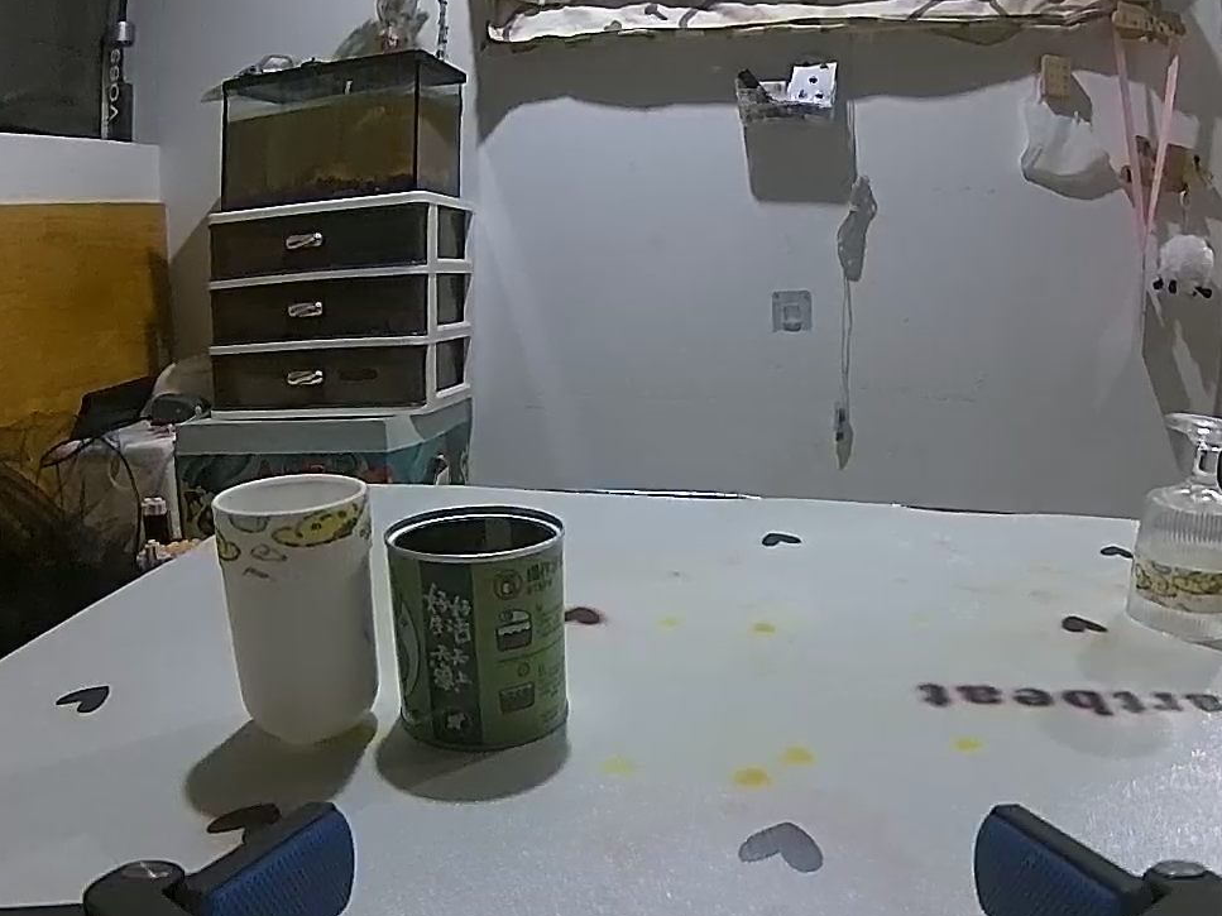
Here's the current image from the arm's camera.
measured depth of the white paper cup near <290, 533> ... 0.33 metres
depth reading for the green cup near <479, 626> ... 0.35 metres
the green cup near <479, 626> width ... 0.07 metres
